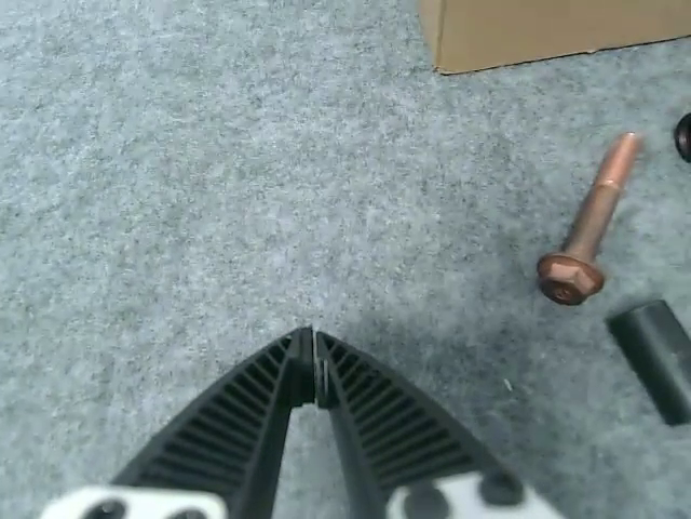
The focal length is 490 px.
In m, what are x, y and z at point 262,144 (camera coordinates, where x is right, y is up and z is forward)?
(-0.027, 0.041, 0.184)

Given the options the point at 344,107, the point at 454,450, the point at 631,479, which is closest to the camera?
the point at 454,450

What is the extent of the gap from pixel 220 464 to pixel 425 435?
3.6cm

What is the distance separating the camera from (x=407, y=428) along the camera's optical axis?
0.089 metres

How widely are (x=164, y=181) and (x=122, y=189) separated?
1.6 centimetres

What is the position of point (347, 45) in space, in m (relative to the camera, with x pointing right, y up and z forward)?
(0.005, 0.083, 0.197)

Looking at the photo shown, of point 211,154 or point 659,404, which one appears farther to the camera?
point 211,154

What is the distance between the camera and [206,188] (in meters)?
0.181

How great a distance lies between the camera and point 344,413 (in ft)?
0.312

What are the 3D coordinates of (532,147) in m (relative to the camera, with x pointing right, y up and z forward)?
(0.069, 0.037, 0.172)

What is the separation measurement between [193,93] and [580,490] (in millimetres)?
191

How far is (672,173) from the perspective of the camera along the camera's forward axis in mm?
164

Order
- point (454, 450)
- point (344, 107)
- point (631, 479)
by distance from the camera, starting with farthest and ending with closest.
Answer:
point (344, 107) → point (631, 479) → point (454, 450)

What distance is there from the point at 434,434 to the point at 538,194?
0.356 feet

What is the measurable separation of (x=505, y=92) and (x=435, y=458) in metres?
0.144

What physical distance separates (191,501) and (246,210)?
11.8 cm

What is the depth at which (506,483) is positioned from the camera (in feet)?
0.237

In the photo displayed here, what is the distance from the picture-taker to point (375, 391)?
0.102m

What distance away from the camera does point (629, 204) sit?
16.2 centimetres

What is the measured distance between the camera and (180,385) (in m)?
0.161

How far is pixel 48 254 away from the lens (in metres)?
0.180

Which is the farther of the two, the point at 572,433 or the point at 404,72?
the point at 404,72

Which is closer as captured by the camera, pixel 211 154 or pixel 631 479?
pixel 631 479
